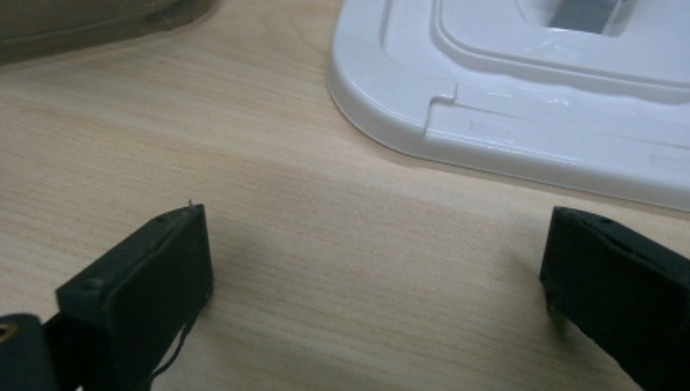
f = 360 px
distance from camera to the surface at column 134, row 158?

about 11.5 centimeters

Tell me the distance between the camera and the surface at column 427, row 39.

about 13.1 centimeters

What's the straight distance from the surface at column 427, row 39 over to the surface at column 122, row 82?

about 11.5 centimeters

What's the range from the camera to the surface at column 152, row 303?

about 6.1 centimeters

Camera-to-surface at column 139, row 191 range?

about 11.0 centimeters

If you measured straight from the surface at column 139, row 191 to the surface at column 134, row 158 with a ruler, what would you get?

about 1.3 centimeters

